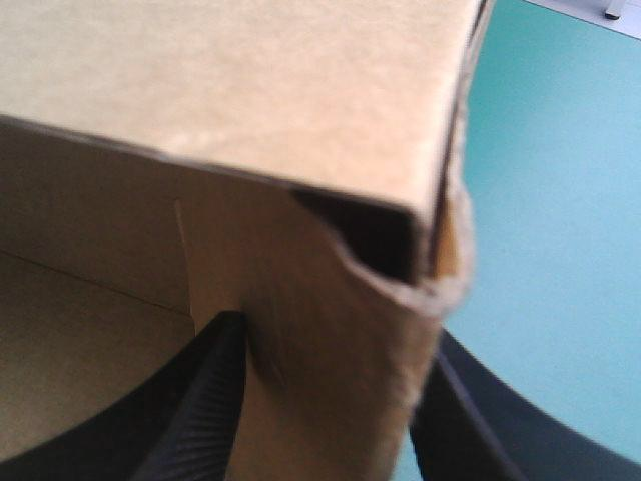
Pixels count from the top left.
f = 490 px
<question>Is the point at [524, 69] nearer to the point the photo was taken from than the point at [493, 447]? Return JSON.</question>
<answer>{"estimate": false}</answer>
